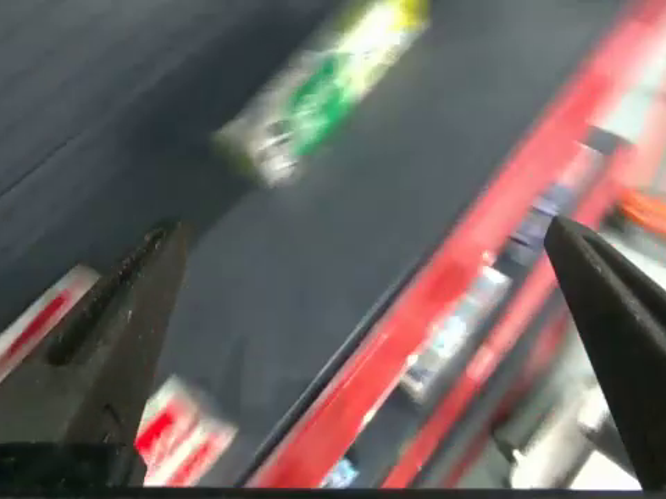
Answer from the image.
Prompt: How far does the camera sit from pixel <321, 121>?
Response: 361 millimetres

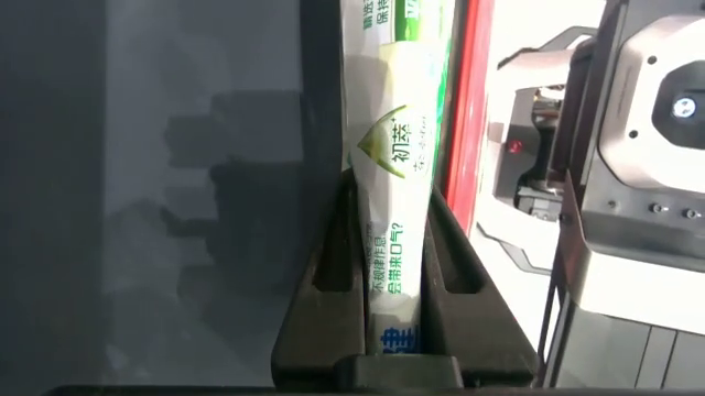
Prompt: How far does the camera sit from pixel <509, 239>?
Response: 852 millimetres

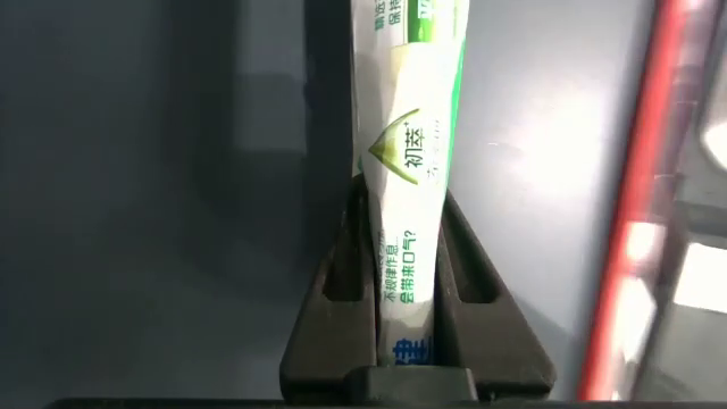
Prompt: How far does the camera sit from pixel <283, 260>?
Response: 158 millimetres

